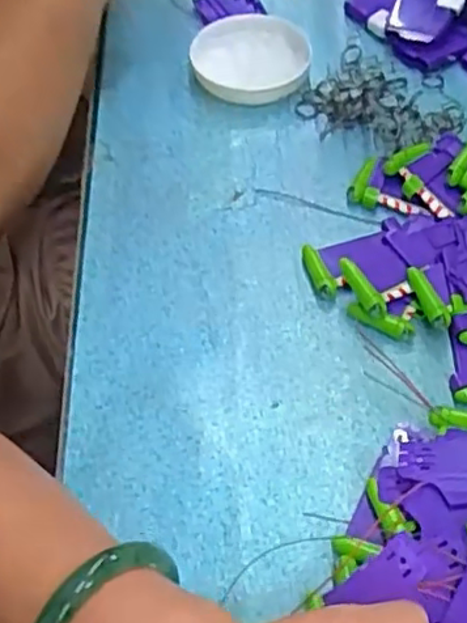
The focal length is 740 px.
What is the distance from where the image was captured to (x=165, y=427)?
1.421ft

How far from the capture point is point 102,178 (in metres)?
0.57

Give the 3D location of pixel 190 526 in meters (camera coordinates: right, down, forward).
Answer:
(-0.023, 0.117, 0.397)

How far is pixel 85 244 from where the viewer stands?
536 mm

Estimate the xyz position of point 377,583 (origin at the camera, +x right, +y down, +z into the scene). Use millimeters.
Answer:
(68, 130, 337)

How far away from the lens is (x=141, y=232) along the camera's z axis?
53.6 centimetres

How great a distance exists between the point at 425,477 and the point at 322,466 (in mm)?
65

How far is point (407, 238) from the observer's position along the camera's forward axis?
1.562 ft

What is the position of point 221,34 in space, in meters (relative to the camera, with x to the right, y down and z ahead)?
(-0.006, -0.216, 0.633)

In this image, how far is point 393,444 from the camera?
0.41 metres

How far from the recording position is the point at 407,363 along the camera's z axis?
17.59 inches

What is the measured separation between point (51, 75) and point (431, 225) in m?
0.26

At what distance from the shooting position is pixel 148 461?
0.42 metres

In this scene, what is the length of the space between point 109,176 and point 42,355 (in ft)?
0.68

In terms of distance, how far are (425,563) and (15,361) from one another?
46.6cm

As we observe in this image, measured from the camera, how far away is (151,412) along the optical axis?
0.44 metres

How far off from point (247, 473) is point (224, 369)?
0.07 m

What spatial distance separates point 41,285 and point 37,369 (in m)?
0.08
